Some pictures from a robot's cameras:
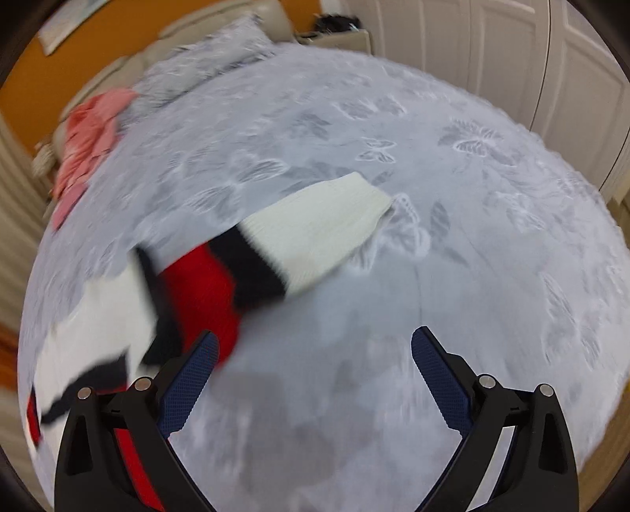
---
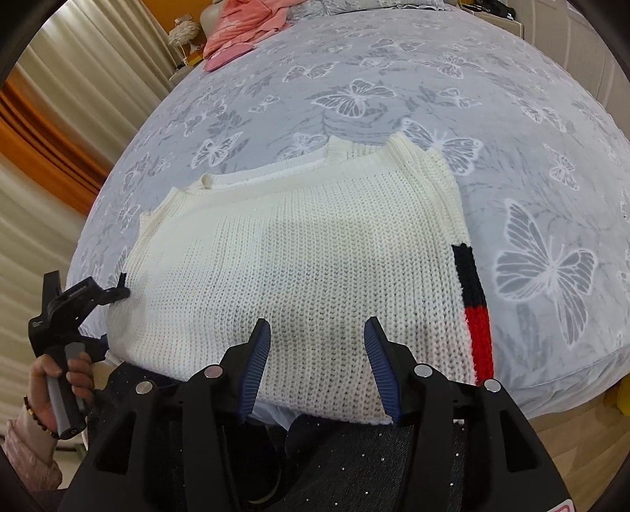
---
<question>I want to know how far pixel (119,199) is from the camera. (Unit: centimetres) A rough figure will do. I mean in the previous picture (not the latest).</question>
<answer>I'd estimate 49 centimetres.</answer>
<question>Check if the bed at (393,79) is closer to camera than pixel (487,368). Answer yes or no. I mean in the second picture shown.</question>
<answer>no</answer>
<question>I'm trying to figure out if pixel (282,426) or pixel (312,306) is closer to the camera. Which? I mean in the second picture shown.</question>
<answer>Closer: pixel (312,306)</answer>
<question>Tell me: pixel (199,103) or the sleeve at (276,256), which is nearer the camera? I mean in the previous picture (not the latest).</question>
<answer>the sleeve at (276,256)</answer>
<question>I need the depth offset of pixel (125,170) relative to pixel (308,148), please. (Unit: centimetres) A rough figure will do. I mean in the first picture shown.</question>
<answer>Looks like 23 centimetres.</answer>
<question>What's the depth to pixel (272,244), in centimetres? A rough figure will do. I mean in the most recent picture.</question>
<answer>22 centimetres or so.</answer>
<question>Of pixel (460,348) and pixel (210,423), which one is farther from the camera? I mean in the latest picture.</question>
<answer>Pixel (460,348) is more distant.</answer>
